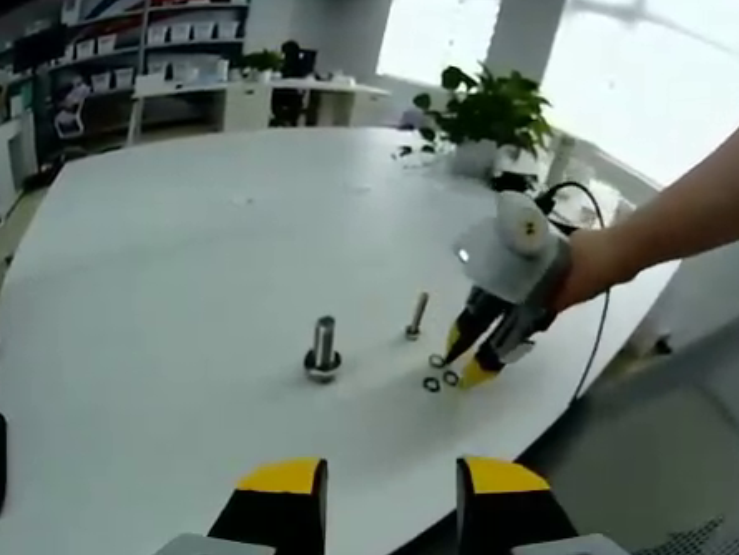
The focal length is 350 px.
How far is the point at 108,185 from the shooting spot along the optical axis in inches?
25.30

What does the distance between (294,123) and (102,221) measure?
382.9cm

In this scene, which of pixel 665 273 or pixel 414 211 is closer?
pixel 414 211

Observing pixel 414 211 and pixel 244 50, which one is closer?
pixel 414 211

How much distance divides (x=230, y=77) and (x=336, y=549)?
3767 millimetres

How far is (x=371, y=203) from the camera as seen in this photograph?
0.707 metres

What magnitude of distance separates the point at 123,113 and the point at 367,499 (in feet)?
18.425

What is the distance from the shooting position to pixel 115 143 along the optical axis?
10.965ft

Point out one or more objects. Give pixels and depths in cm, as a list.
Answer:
- white table (165, 283): 40.9 cm

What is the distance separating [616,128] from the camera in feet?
6.756

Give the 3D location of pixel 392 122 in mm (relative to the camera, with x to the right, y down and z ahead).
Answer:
(264, -1894, 3998)

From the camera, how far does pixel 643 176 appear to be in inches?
78.87

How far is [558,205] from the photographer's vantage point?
100.7 centimetres

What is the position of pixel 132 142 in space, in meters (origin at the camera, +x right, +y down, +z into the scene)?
(-2.157, -1.266, 2.500)

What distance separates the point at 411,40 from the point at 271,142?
3685mm

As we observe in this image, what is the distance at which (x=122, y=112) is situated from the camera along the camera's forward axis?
3729 mm

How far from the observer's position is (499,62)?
2.622 metres

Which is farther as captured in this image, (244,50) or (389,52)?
(244,50)
